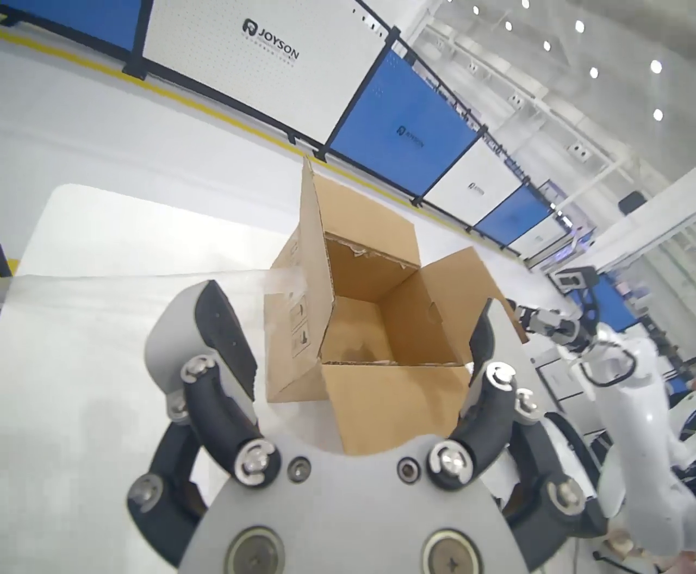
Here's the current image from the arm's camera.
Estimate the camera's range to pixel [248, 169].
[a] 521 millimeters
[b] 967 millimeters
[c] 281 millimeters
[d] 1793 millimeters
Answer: d
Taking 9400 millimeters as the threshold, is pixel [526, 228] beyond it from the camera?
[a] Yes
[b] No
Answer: b
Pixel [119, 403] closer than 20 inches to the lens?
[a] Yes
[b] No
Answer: a
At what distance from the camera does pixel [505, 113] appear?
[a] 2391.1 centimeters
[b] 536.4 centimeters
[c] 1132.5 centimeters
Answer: b
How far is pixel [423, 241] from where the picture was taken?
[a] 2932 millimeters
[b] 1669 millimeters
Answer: a
